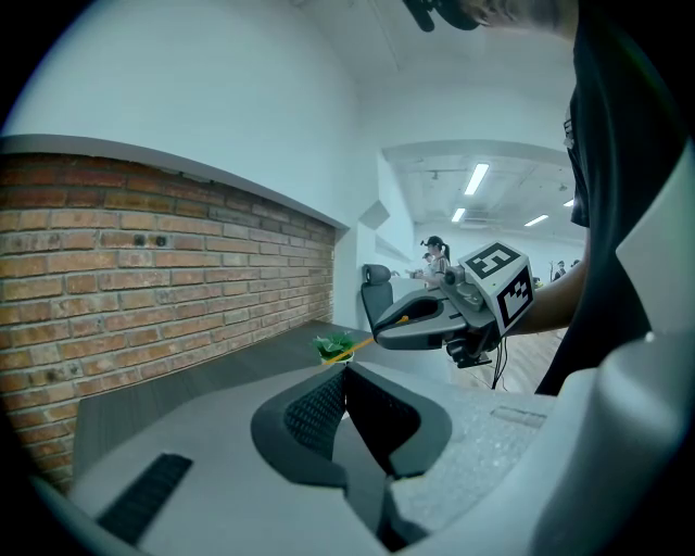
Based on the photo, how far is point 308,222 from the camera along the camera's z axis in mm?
983

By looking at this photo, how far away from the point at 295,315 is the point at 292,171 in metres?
0.766

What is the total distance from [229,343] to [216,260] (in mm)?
345

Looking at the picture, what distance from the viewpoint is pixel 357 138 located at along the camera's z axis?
1.121m

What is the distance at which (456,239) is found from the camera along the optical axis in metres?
4.575

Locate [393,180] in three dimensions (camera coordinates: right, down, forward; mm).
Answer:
(848, -1764, 2643)

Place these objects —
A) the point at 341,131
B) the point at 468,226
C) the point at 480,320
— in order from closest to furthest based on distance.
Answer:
the point at 480,320 → the point at 341,131 → the point at 468,226

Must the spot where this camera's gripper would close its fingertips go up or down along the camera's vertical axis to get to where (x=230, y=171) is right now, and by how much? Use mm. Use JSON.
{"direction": "up", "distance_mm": 400}

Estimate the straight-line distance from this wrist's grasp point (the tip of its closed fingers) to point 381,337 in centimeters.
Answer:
7.8

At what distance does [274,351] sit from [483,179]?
14.154 feet

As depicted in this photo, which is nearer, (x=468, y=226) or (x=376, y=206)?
(x=376, y=206)

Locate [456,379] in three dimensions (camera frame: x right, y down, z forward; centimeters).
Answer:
(120.7, 111.3, 143.1)

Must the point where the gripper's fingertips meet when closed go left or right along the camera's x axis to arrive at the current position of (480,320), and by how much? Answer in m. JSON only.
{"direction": "right", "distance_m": 0.129}

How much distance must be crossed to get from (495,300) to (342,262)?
3.771 ft

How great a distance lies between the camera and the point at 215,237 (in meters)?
0.507

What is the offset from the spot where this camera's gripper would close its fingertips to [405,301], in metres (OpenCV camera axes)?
(0.074, -0.021, 0.109)

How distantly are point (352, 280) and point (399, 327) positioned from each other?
1.052 metres

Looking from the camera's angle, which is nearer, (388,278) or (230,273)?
(230,273)

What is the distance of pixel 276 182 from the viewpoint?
578 millimetres

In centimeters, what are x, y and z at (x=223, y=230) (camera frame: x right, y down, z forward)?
(-47.5, -18.4, 53.2)

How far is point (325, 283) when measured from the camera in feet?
3.940

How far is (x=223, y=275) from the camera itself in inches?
21.61

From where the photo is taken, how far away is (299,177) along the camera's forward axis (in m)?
0.684

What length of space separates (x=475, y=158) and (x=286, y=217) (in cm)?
321.7

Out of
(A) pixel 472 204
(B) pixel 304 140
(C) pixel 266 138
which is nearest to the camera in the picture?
(C) pixel 266 138

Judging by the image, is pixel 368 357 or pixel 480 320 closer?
pixel 480 320

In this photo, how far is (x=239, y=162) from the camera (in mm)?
424
